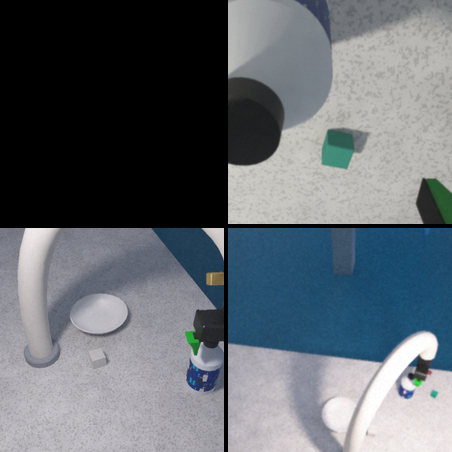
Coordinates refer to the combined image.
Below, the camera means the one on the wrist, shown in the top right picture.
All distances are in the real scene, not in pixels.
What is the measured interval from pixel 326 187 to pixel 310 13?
0.760 feet

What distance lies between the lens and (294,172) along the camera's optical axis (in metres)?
0.318

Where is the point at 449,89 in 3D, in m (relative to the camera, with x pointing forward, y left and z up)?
(0.273, -0.095, 0.019)

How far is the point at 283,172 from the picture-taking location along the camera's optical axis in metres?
0.318

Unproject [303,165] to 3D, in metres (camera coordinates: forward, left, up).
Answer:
(0.313, 0.038, -0.056)

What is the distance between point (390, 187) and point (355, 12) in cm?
19.5

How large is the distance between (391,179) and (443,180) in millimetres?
55

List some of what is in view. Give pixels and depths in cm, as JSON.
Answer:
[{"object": "bottle", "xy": [260, 58], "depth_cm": 11.1}, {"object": "block", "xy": [337, 149], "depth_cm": 27.1}]

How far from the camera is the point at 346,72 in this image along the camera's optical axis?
259 mm

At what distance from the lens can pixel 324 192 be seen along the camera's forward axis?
337 mm

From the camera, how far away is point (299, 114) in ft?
0.435

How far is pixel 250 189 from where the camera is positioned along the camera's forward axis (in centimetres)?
33.0

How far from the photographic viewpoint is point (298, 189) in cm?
33.3

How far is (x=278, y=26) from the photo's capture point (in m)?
0.119
